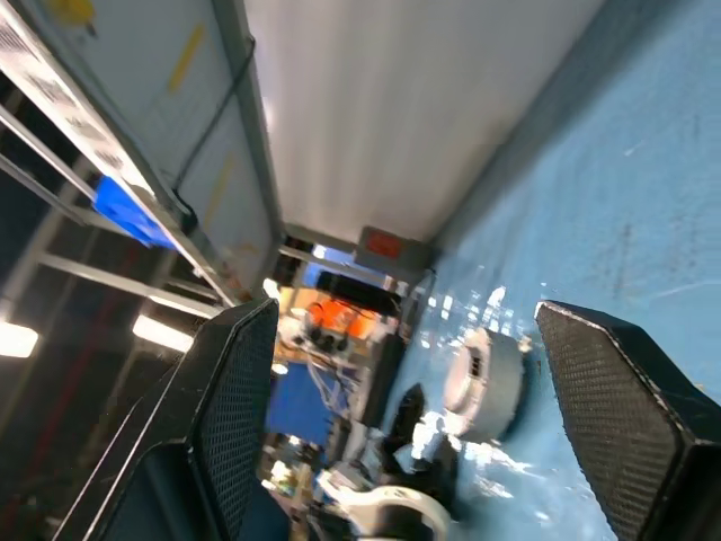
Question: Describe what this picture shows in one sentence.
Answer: A tilted view from a gripper shows two black textured fingers over a scuffed blue surface with a roll of tape, a pale panel alongside, and a cluttered workspace in the background.

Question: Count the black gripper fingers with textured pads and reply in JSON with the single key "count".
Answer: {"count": 2}

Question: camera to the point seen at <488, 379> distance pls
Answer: about 33.1 cm

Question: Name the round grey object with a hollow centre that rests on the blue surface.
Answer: A roll of tape

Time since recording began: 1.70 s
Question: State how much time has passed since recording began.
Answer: 1.70 s

